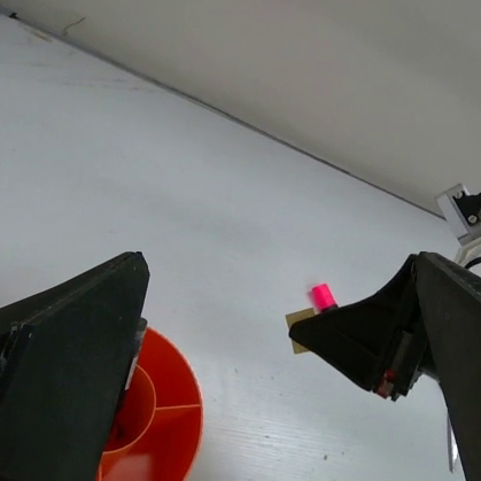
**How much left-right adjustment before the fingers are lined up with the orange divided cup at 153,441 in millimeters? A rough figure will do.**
left: 108 mm

